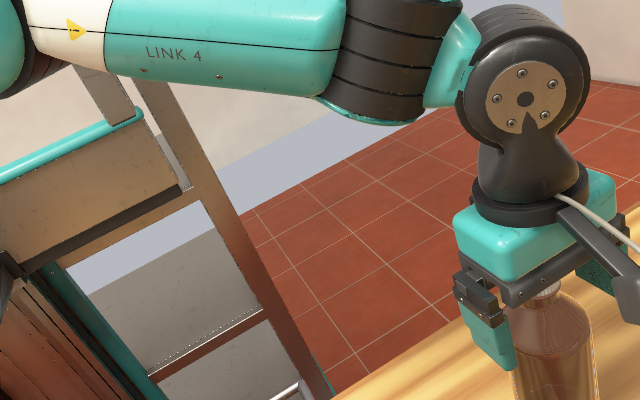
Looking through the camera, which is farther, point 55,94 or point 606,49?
point 55,94

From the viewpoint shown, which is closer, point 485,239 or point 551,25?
point 551,25

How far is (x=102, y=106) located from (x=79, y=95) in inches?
103.53

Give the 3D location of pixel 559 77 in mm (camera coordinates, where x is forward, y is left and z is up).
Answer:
(238, -119, 61)

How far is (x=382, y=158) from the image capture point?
2615 millimetres

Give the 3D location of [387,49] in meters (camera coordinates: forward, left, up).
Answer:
(0.242, -0.034, 0.076)

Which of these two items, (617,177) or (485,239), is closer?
(485,239)

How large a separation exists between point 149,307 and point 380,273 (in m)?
1.034

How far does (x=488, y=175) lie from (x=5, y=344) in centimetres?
71.7

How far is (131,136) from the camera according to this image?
1.955ft

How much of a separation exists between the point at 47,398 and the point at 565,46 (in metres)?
0.832

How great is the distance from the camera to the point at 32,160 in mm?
563

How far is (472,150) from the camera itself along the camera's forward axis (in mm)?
2349

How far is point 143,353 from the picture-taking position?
85.1cm

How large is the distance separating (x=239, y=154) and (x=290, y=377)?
97.93 inches

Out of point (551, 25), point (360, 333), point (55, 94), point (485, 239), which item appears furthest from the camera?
point (55, 94)

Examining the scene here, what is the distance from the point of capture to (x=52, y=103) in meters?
2.825

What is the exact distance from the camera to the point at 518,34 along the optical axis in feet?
0.782

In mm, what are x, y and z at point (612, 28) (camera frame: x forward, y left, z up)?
(2273, -1386, 812)

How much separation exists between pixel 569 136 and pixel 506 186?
214.7 cm

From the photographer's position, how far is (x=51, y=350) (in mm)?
715

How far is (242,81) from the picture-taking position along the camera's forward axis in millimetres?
269

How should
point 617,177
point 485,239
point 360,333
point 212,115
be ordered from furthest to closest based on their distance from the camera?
point 212,115
point 617,177
point 360,333
point 485,239
